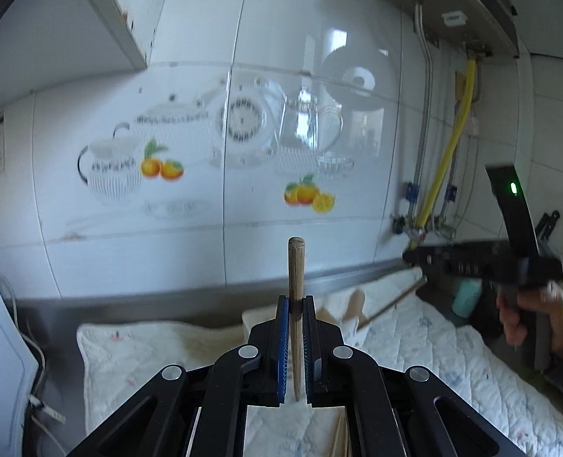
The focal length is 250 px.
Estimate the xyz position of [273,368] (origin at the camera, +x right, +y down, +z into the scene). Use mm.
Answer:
(-3, 46, 72)

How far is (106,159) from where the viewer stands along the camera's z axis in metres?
0.282

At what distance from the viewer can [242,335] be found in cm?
40.1

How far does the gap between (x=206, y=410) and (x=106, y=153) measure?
0.362 metres

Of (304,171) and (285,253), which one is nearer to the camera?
(304,171)

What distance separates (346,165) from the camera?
0.429m

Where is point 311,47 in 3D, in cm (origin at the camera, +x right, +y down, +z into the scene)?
(4.3, -29.9, 32.8)

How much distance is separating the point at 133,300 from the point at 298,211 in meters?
0.323

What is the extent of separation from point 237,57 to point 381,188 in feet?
1.200

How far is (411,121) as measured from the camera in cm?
44.7

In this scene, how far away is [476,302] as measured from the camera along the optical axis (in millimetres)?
482

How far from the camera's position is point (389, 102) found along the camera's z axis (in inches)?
16.25

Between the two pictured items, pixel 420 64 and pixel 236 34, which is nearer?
pixel 236 34

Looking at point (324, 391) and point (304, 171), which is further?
point (304, 171)

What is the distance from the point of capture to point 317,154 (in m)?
0.401

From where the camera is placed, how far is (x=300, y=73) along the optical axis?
341 millimetres

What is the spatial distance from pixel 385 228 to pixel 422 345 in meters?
0.273

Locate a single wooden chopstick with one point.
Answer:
(296, 262)
